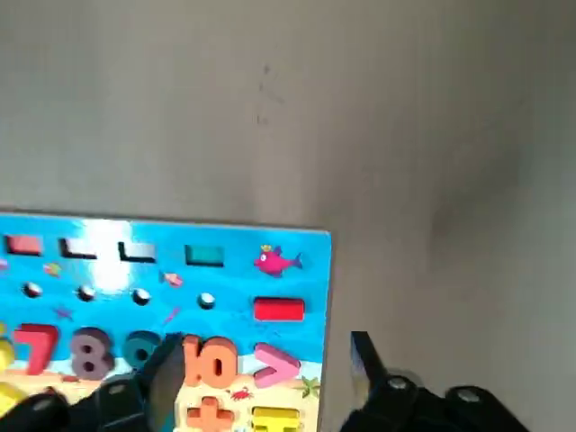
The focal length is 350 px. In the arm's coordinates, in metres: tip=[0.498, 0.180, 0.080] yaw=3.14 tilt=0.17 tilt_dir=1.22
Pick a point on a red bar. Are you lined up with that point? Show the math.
Red bar: at (280, 310)
Spot straight below the gripper: (282, 272)
Error right in the picture ≈ -0.002 m
Error up in the picture ≈ -0.025 m
Picture right, in the arm's axes = (cos(yaw), sin(yaw)) = (cos(3.14), sin(3.14)) = (-1.000, 0.002)
Picture up, in the arm's axes = (-sin(yaw), cos(yaw)) = (-0.002, -1.000)
Move = error right × picture right + error up × picture up = -0.002 × (-1.000, 0.002) + (-0.025) × (-0.002, -1.000) = (0.002, 0.025) m
Goal = tip + move = (0.498, 0.180) + (0.002, 0.025) = (0.500, 0.205) m
Distance to move = √(0.002² + 0.025²) = 0.025 m
Lined up (within 0.02 m)? 0.025 ≥ 0.02, so no
